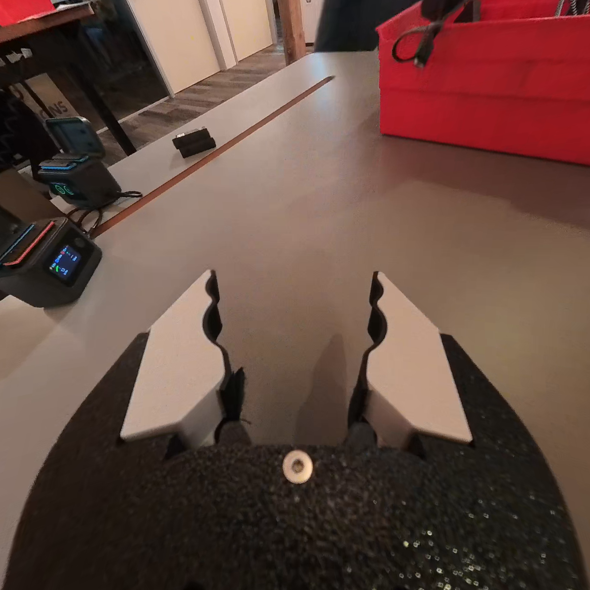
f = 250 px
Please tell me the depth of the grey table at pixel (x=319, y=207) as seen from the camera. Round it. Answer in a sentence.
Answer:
The distance from the camera to the grey table at pixel (x=319, y=207) is 27 cm.
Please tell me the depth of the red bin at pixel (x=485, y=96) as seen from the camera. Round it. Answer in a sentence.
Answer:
The distance from the camera to the red bin at pixel (x=485, y=96) is 24 cm.
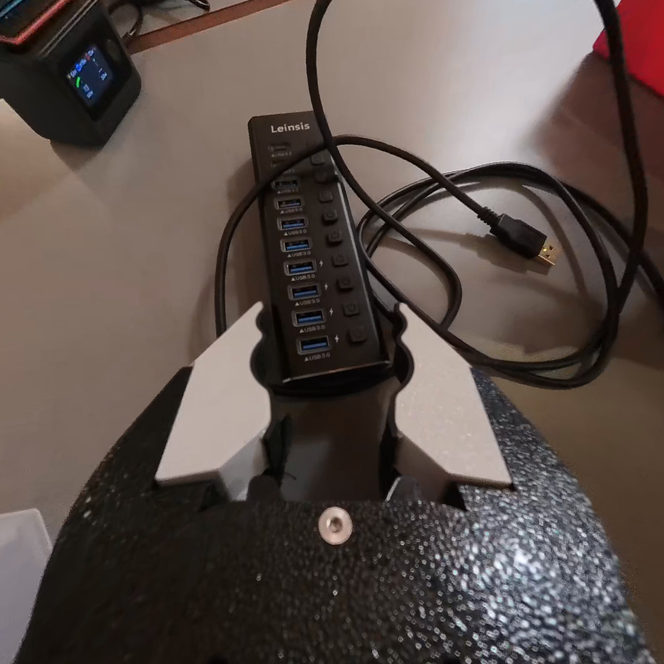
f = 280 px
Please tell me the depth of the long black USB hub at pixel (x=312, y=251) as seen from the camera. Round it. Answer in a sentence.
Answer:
The distance from the camera to the long black USB hub at pixel (x=312, y=251) is 14 cm.
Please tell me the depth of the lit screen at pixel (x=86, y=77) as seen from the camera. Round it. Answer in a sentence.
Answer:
The distance from the camera to the lit screen at pixel (x=86, y=77) is 17 cm.
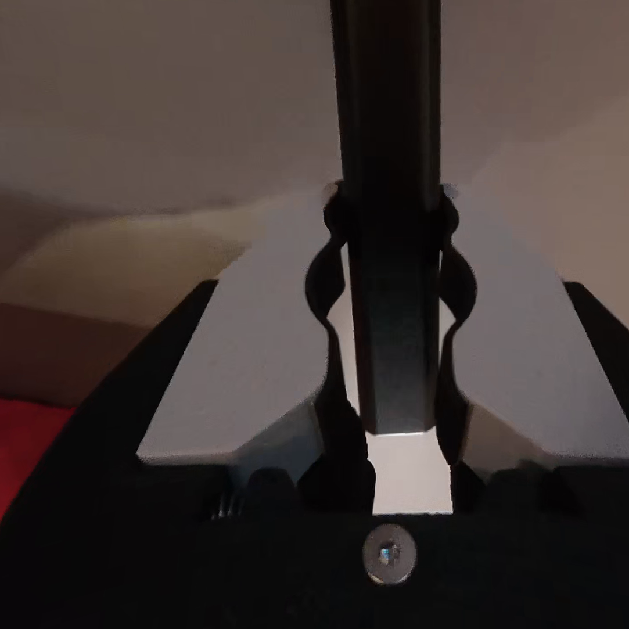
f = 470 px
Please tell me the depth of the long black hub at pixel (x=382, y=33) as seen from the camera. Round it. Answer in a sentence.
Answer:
The distance from the camera to the long black hub at pixel (x=382, y=33) is 9 cm.
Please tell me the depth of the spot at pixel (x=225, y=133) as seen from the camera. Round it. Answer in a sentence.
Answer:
The distance from the camera to the spot at pixel (x=225, y=133) is 20 cm.
